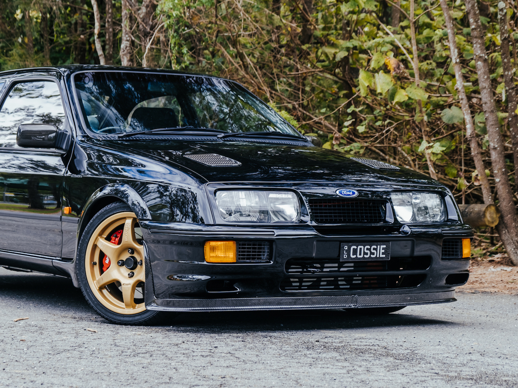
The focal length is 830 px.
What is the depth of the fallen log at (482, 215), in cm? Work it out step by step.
Edges: (462, 216), (500, 215)
Actual size ≈ 35.2 cm
Size in the image = √((500 - 462)² + (216 - 215)²) = 38 px
Distance = focal length × actual size / size in the image = 830 × 35.2 / 38 = 768.8 cm
